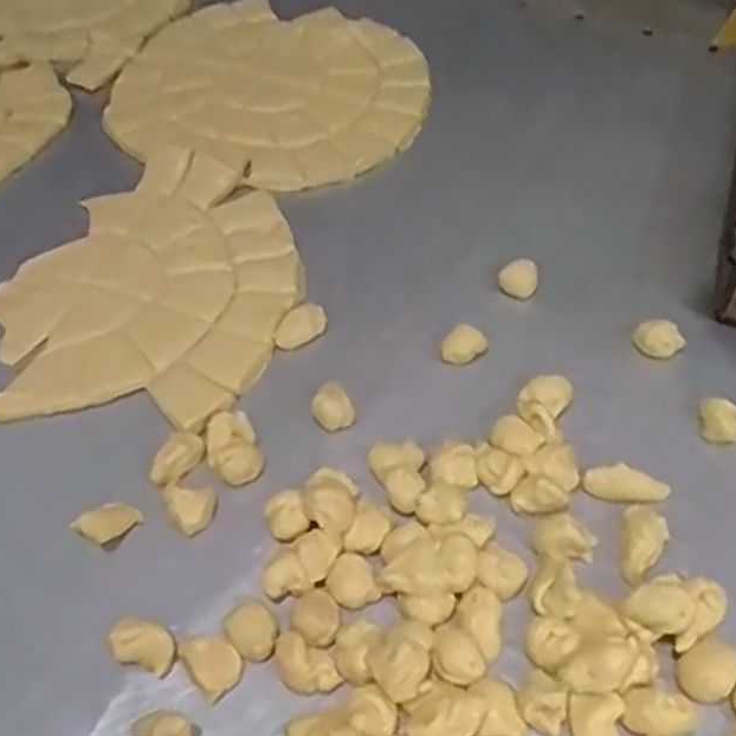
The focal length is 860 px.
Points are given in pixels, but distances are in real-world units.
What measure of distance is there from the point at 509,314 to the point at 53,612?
38.1 centimetres

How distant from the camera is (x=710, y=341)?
637mm

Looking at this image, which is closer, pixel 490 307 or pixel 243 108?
pixel 490 307

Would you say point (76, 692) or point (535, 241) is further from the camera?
point (535, 241)

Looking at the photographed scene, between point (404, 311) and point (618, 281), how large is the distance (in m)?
0.17

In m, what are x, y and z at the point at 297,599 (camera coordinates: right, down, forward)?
(-0.041, 0.135, 0.505)

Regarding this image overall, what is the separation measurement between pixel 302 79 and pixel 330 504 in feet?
1.65

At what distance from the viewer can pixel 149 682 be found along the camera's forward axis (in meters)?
0.48

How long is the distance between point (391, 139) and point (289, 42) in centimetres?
19.5

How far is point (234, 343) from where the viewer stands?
2.086 ft

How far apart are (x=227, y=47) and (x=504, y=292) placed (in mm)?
449

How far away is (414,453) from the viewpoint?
573mm

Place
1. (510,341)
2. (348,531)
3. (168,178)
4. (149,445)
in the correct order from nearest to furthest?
(348,531), (149,445), (510,341), (168,178)

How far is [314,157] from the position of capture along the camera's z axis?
785 millimetres

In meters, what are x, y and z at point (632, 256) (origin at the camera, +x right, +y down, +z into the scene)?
(0.211, -0.089, 0.692)

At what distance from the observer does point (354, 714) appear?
44.9cm

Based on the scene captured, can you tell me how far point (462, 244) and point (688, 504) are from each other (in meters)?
0.27

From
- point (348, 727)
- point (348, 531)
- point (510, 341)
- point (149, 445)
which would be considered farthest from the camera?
point (510, 341)

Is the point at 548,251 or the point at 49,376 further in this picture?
the point at 548,251

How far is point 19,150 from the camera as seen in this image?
0.86m

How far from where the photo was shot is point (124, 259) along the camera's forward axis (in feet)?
2.33

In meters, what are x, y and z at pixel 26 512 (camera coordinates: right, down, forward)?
(-0.223, 0.095, 0.561)

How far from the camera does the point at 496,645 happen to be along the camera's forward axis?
48.2 cm
